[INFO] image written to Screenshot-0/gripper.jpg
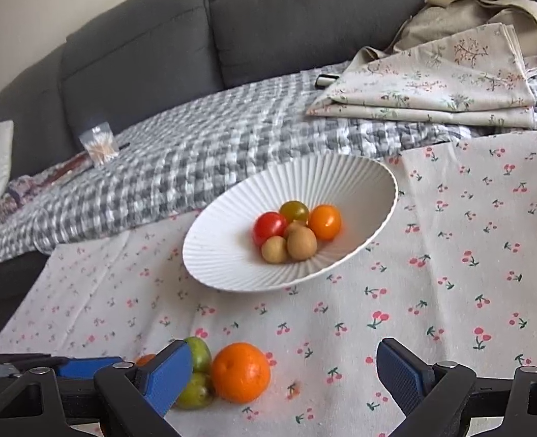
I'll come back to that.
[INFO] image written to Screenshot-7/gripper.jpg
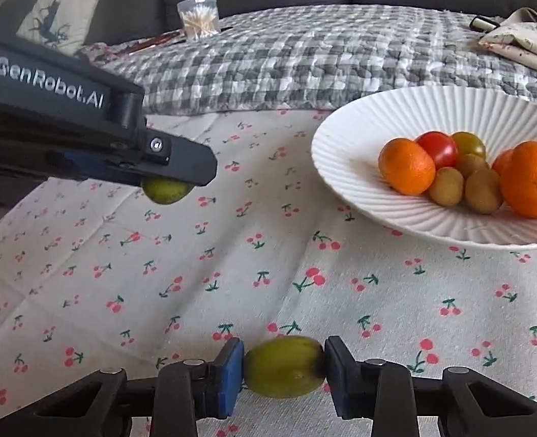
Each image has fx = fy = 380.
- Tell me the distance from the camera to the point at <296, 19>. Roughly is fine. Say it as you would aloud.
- Sixty-six centimetres.
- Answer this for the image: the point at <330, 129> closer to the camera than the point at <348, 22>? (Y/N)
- Y.
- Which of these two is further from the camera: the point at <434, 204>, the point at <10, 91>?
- The point at <434, 204>.
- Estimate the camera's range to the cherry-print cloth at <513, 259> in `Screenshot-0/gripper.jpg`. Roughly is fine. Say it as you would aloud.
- Twenty-five centimetres.
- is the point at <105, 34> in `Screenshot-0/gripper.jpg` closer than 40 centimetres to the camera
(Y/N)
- N.
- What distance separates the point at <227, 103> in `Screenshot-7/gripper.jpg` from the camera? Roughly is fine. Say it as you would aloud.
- Forty-four centimetres.
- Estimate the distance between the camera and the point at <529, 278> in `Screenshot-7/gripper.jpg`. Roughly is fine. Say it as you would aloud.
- Seventeen centimetres.
